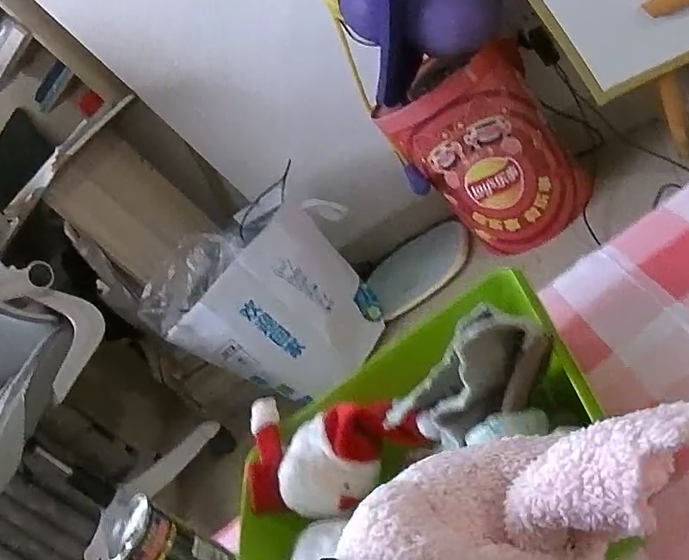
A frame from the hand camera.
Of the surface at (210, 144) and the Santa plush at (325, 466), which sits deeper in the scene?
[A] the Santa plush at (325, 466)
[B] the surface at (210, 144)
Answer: [B] the surface at (210, 144)
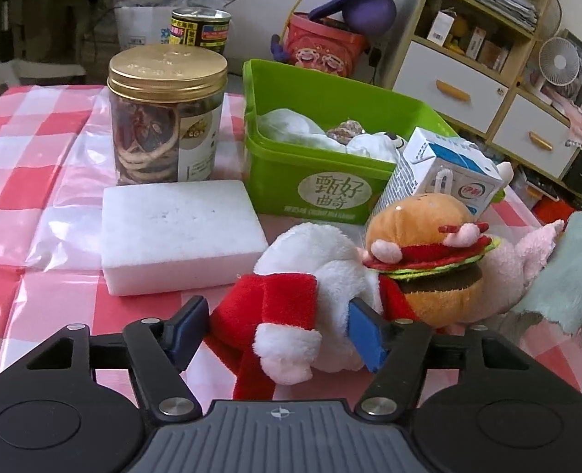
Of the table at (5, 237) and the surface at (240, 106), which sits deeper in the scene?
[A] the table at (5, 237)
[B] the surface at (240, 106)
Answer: [B] the surface at (240, 106)
